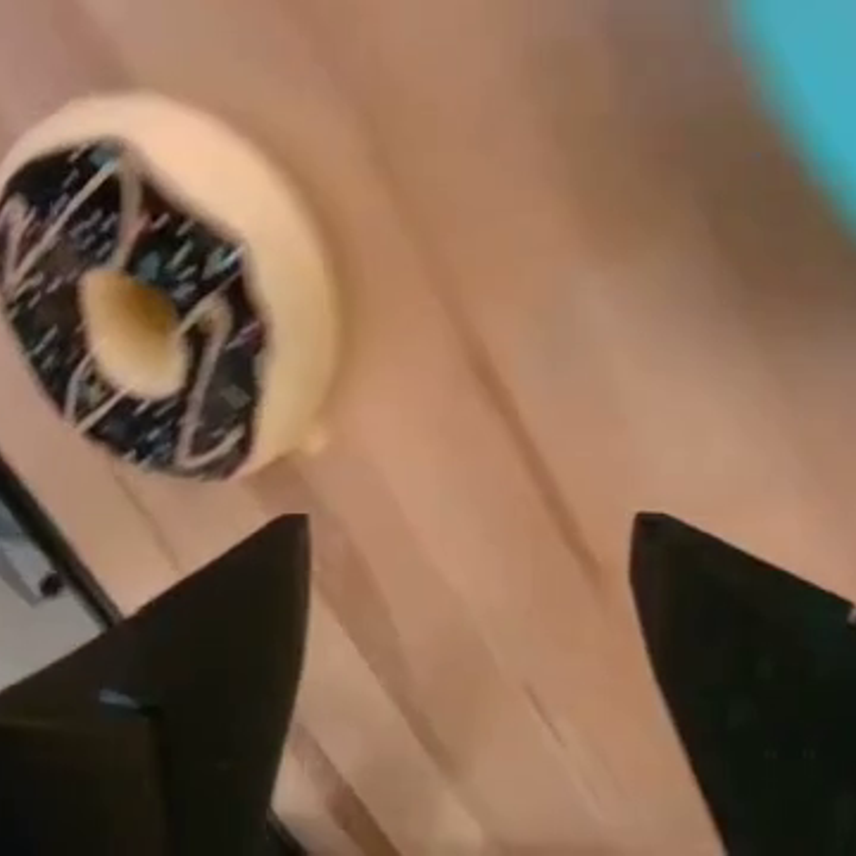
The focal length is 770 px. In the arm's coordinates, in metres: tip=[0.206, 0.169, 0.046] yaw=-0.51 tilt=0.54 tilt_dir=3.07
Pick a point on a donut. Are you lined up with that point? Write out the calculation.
Donut: pixel (158, 248)
Going straight down, the gripper lands at: (594, 395)
Offset right in the image ≈ -0.075 m
Offset up in the image ≈ 0.026 m
Image right, in the arm's axes = (cos(yaw), sin(yaw)) = (cos(-0.51), sin(-0.51)) = (0.873, -0.488)
Image up, in the arm's axes = (-sin(yaw), cos(yaw)) = (0.488, 0.873)
Move = offset right × image right + offset up × image up = -0.075 × (0.873, -0.488) + 0.026 × (0.488, 0.873) = (-0.053, 0.059) m
Target = tip + move = (0.206, 0.169) + (-0.053, 0.059) = (0.153, 0.228) m
Distance to move = √((-0.053)² + 0.059²) = 0.079 m
Lined up (within 0.02 m)? 0.079 ≥ 0.02, so no
